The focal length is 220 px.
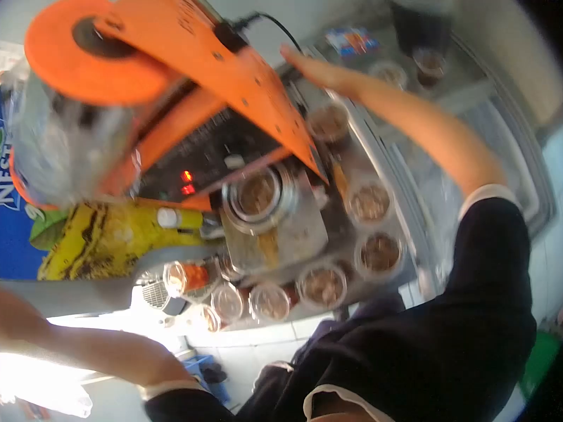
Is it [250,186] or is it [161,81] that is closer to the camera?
[161,81]

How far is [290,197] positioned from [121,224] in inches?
10.97

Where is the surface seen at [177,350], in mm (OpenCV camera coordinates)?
(-969, 1370, 1608)

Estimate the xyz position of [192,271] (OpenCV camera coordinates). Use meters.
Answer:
(-0.216, 0.150, 0.484)

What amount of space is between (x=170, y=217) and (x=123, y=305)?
0.557ft

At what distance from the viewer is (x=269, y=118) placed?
22.6cm

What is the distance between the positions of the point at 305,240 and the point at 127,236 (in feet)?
0.94

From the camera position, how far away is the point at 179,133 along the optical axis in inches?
6.92

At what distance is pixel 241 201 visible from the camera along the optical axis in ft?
1.26

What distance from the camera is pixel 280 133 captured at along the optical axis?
23.8 centimetres

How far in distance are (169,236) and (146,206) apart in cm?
7.3

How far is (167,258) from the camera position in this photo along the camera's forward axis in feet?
1.18

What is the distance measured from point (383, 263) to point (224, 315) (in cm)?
38.5

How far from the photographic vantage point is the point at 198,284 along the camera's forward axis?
506 mm

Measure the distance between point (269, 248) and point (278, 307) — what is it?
0.519 ft

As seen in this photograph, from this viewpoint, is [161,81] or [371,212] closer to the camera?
[161,81]

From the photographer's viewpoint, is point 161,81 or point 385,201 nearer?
point 161,81

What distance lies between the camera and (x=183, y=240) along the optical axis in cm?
40.7

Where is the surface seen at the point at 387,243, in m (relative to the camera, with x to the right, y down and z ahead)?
(0.185, 0.056, 0.344)

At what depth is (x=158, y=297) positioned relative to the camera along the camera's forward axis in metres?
0.64

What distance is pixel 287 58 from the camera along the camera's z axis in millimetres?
255
